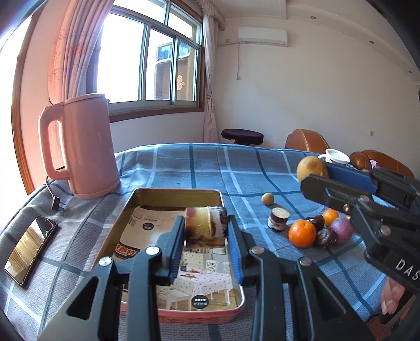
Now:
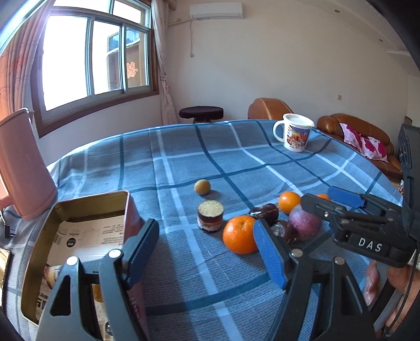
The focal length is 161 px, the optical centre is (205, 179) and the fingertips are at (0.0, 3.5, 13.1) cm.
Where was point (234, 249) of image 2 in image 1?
[296, 242]
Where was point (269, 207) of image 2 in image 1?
[319, 216]
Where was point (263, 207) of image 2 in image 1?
[316, 216]
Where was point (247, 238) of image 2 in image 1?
[307, 234]
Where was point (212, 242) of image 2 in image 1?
[279, 238]
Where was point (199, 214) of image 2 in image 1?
[273, 215]
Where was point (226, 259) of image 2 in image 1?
[290, 250]
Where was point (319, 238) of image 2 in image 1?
[348, 246]
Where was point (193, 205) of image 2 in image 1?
[261, 211]
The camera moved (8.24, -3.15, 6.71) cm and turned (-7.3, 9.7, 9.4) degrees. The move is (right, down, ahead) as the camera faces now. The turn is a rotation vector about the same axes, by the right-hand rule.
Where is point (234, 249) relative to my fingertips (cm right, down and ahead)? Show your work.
In image 1: (296, 242)
Lens distortion: too large to triangulate
Estimated depth ≈ 16.5 cm
Right of the camera ≈ 3.2 cm
Down from the camera ≈ 7.8 cm
From the fingertips = (right, down, depth) − fingertips = (3.2, 7.8, 16.5) − (0.0, 3.5, 13.1) = (3.2, 4.3, 3.4) cm
Between the fingers? no
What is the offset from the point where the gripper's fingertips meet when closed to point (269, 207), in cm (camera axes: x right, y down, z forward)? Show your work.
In image 1: (319, 216)
Lens distortion: too large to triangulate
Estimated depth ≈ 19.1 cm
Right of the camera ≈ 8.1 cm
Down from the camera ≈ 3.5 cm
From the fingertips = (right, down, depth) − fingertips = (8.1, 3.5, 19.1) − (0.0, 3.5, 13.1) = (8.1, 0.0, 6.0) cm
Between the fingers? no
